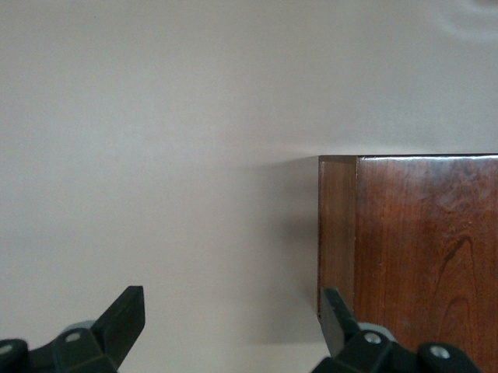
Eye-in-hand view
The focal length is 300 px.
Euclidean distance to the reddish-brown wooden box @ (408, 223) from fingertips ... 338 millimeters.
